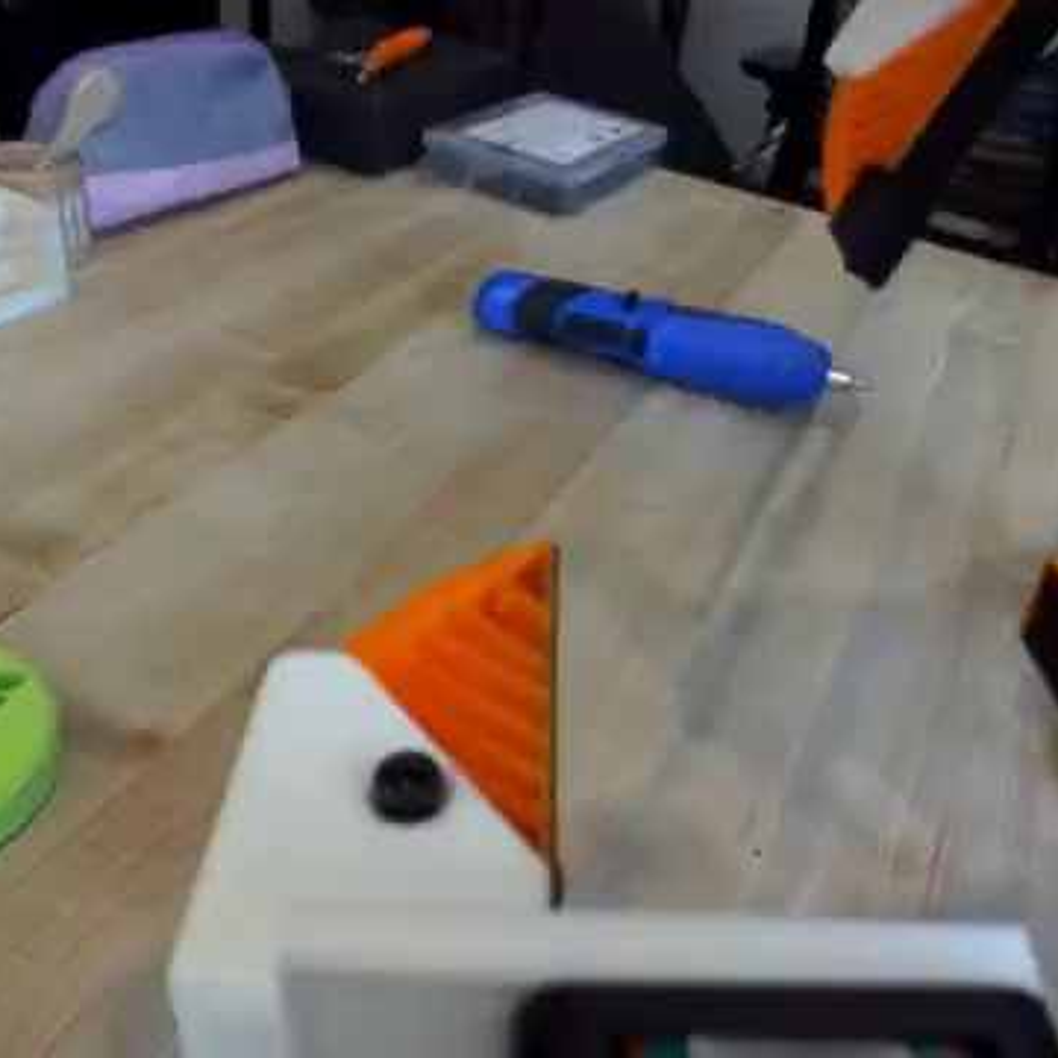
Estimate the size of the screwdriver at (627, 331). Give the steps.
Real size ≈ 23.3 cm
Endpoints: (476, 293), (855, 388)
Apparent size = √((855 − 476)² + (388 − 293)²) = 391 px
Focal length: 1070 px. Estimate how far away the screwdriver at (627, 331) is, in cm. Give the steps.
Depth = focal length × real size ÷ apparent size = 1070 × 23.3 ÷ 391 = 63.8 cm
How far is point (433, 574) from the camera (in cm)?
45.0
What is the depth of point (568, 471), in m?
0.530
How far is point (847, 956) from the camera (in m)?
0.084
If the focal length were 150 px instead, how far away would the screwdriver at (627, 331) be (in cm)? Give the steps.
Depth = focal length × real size ÷ apparent size = 150 × 23.3 ÷ 391 = 8.9 cm
